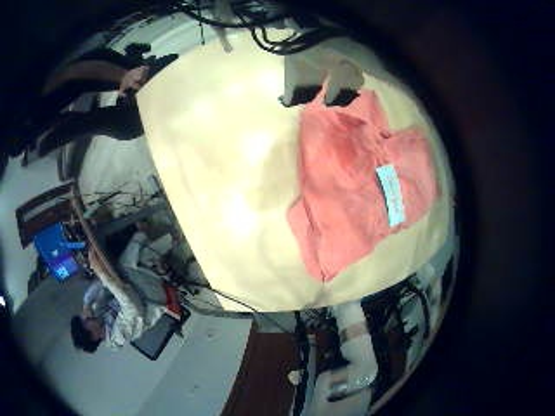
Query: Tell me how far into the scene the spot at (153,196) sits, measured from the camera.
Result: 103.4 cm.
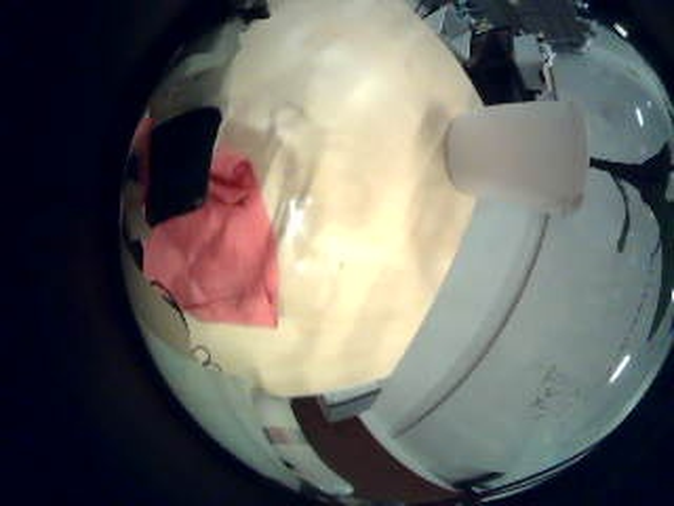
Query: Tell me how far into the scene the spot at (411,104) sits, measured from the camera.
Result: 18.8 cm.
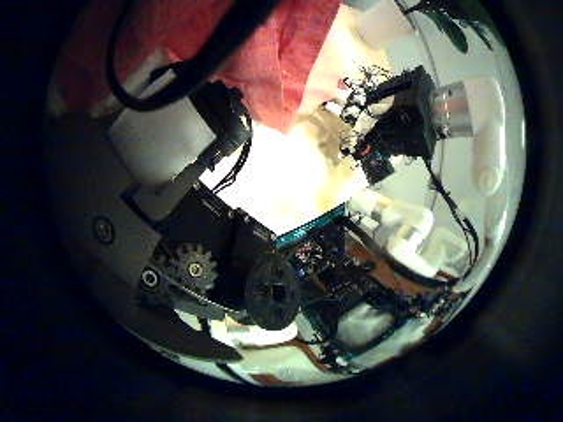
Query: Tell me how far into the scene the spot at (308,134) sits, measured from the camera.
Result: 34.8 cm.
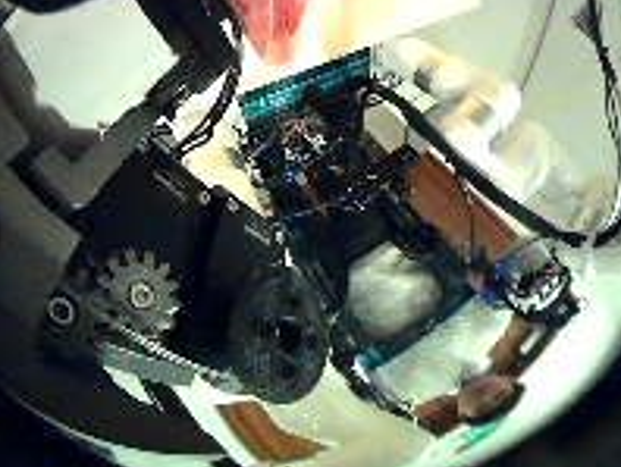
Query: Tell me how far into the scene the spot at (92,95) sits, measured from the camera.
Result: 22.3 cm.
